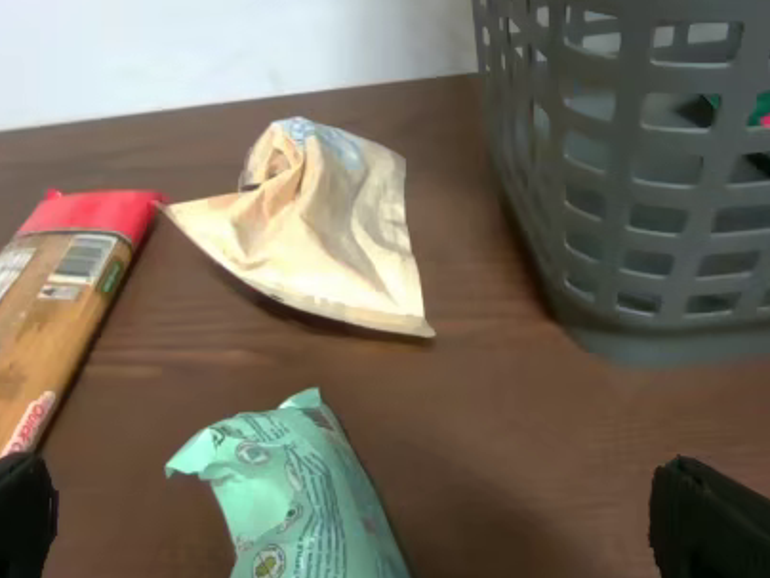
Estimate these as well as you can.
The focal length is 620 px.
Move the end effector until it points at the mint green packet — how far in each direction, sideways and vertical? Measure in centimetres. Round it.
1 centimetre left, 10 centimetres down
Guess how far the mint green packet is from the lens. Measure in centimetres. Round it.
~20 centimetres
Looking at the image, is the basket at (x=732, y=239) situated on the gripper's left or right?
right
